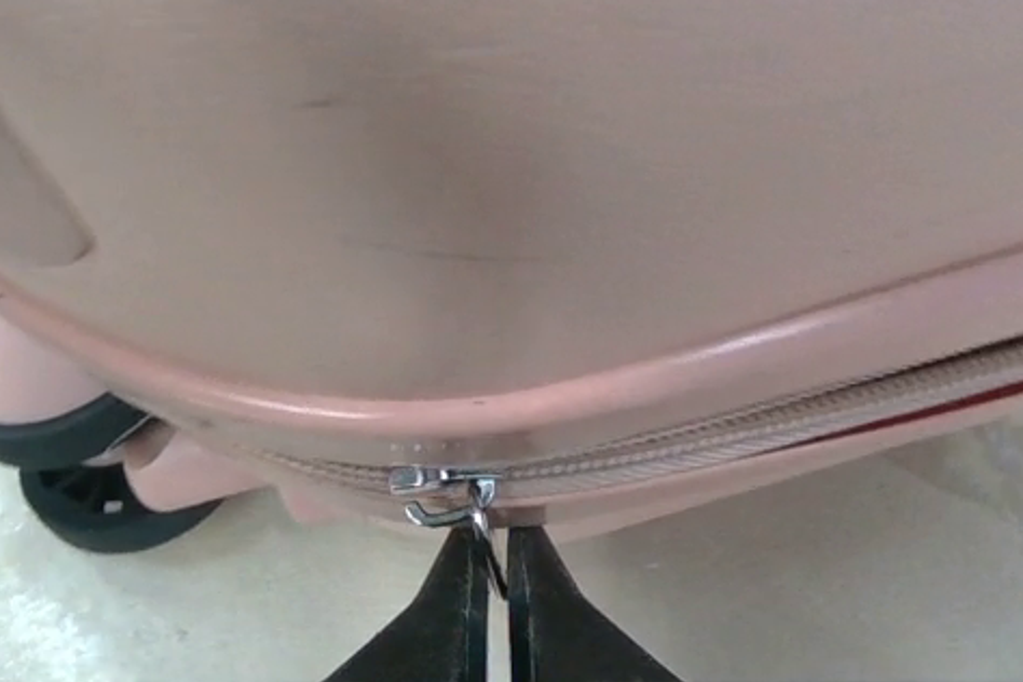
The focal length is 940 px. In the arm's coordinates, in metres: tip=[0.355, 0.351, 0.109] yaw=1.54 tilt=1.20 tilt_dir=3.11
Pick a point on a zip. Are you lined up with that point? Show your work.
Zip: pixel (607, 465)
Spot straight below the gripper: (501, 563)
Gap right in the picture ~ 0.014 m
Gap up in the picture ~ 0.005 m
Picture right, in the arm's axes = (cos(yaw), sin(yaw)) = (cos(1.54), sin(1.54)) = (0.031, 1.000)
Picture up, in the arm's axes = (-sin(yaw), cos(yaw)) = (-1.000, 0.031)
Move = gap right * picture right + gap up * picture up = 0.014 * (0.031, 1.000) + 0.005 * (-1.000, 0.031) = (-0.005, 0.014) m
New position = tip + move = (0.355, 0.351) + (-0.005, 0.014) = (0.350, 0.365) m
Length of the move = sqrt((-0.005)**2 + 0.014**2) = 0.015 m
Lined up (within 0.02 m)? 0.015 < 0.02, so yes
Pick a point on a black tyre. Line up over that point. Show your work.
Black tyre: pixel (80, 497)
Spot straight below the gripper: (501, 563)
Gap right in the picture ~ -0.099 m
Gap up in the picture ~ 0.029 m
Picture right, in the arm's axes = (cos(yaw), sin(yaw)) = (cos(1.54), sin(1.54)) = (0.031, 1.000)
Picture up, in the arm's axes = (-sin(yaw), cos(yaw)) = (-1.000, 0.031)
Move = gap right * picture right + gap up * picture up = -0.099 * (0.031, 1.000) + 0.029 * (-1.000, 0.031) = (-0.032, -0.098) m
New position = tip + move = (0.355, 0.351) + (-0.032, -0.098) = (0.323, 0.253) m
Length of the move = sqrt((-0.032)**2 + (-0.098)**2) = 0.103 m
Already lined up (within 0.02 m)? 0.103 >= 0.02, so no
